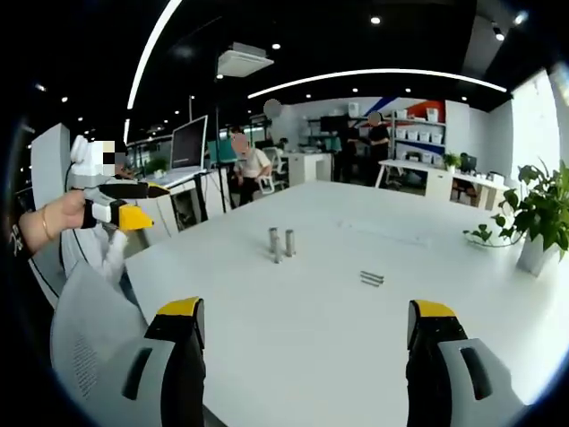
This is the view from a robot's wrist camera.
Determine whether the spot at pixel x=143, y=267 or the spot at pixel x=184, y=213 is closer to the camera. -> The spot at pixel x=143, y=267
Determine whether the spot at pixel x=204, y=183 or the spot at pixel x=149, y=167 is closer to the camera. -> The spot at pixel x=204, y=183
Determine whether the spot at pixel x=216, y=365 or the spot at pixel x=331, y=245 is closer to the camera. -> The spot at pixel x=216, y=365
